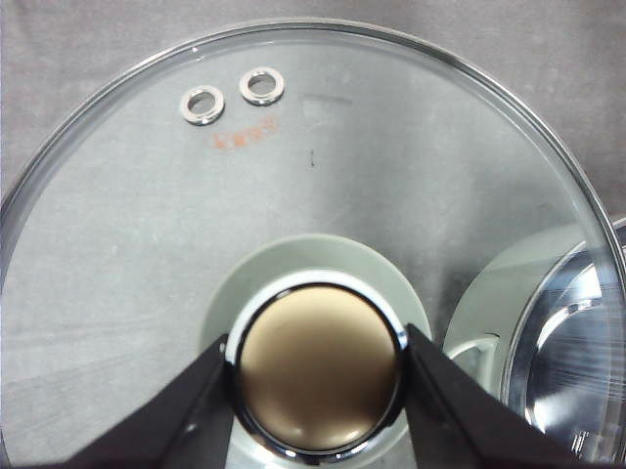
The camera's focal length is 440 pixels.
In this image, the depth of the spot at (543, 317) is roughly 25 cm.
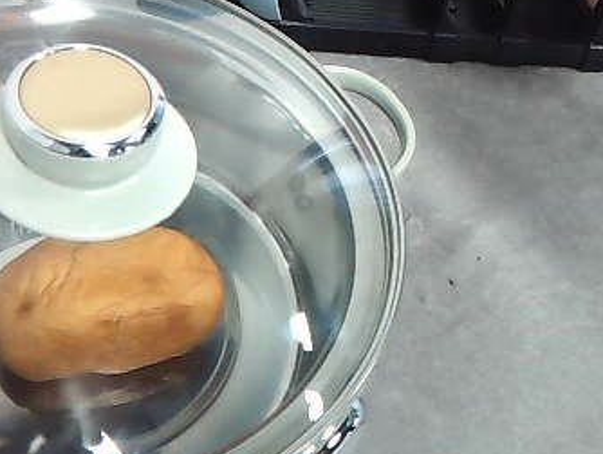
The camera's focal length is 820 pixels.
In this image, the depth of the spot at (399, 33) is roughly 58 cm.
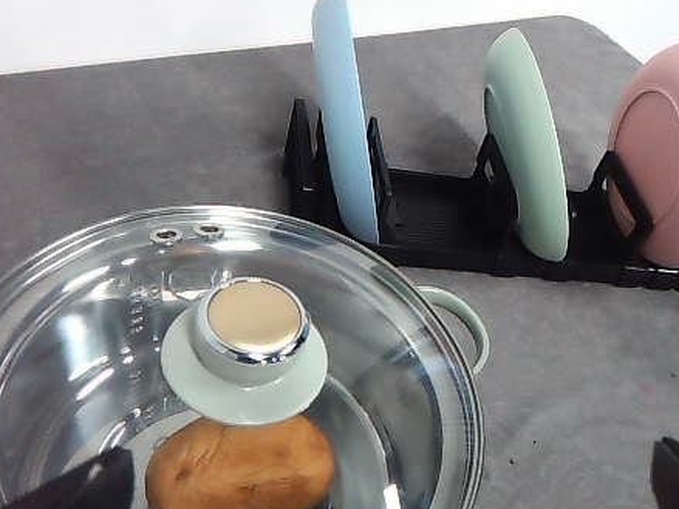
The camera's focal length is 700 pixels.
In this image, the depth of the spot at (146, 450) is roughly 41 cm.
